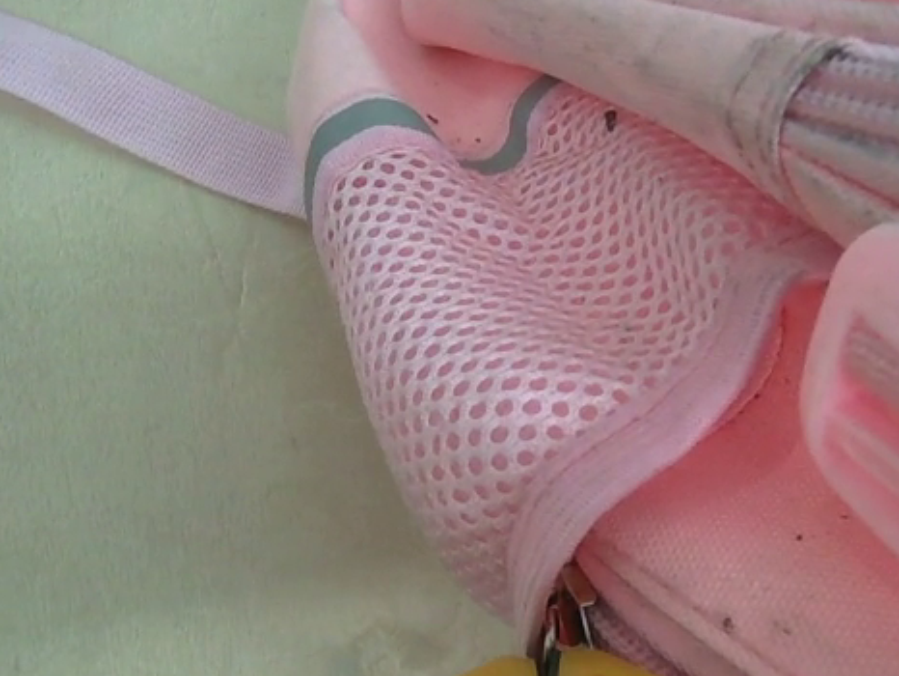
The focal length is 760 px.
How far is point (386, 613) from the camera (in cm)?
19.9
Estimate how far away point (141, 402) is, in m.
0.194
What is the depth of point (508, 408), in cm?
10.0
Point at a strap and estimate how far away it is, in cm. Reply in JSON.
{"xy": [91, 89], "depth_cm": 19.5}
